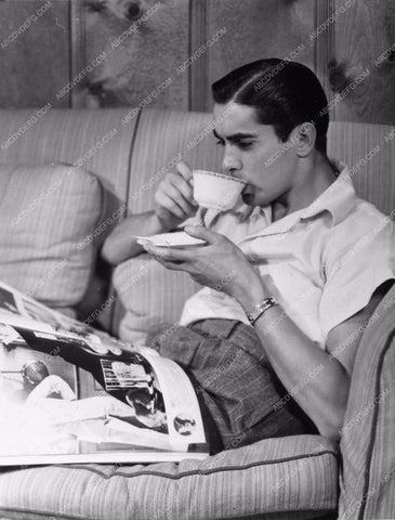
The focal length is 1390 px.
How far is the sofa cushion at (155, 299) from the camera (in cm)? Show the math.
Opposite edges: (143, 255), (143, 344)
Physical size ≈ 18.2 cm
Apparent size = 344 - 255 = 89 px
Depth = focal length · physical size / apparent size = 1390 · 18.2 / 89 = 284.2 cm
